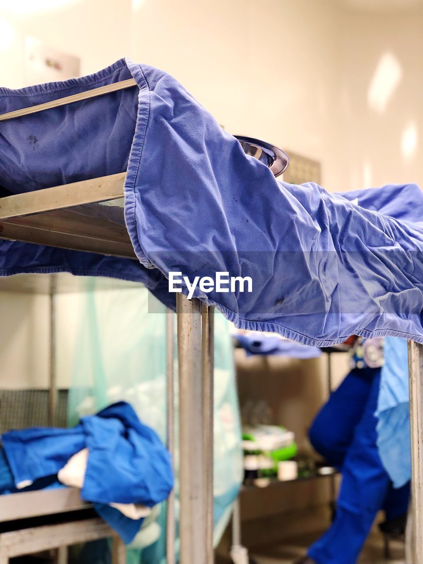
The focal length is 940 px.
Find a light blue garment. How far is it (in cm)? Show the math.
Position in the image: (395, 412)
Edges: (394, 336), (396, 487)
Span in pixels = √((396 − 394)² + (487 − 336)²) = 151 px
Actual span ≈ 47.5 cm
Depth = focal length × actual span ÷ span in pixels = 940 × 47.5 ÷ 151 = 295.7 cm
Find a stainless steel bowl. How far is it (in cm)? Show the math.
Position in the image: (265, 153)
Edges: (235, 135), (287, 167)
Span in pixels = √((287 − 235)² + (167 − 135)²) = 61 px
Actual span ≈ 13.7 cm
Depth = focal length × actual span ÷ span in pixels = 940 × 13.7 ÷ 61 = 211.1 cm
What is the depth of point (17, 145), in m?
1.965
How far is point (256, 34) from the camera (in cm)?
392.2
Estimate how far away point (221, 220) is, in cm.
184.2
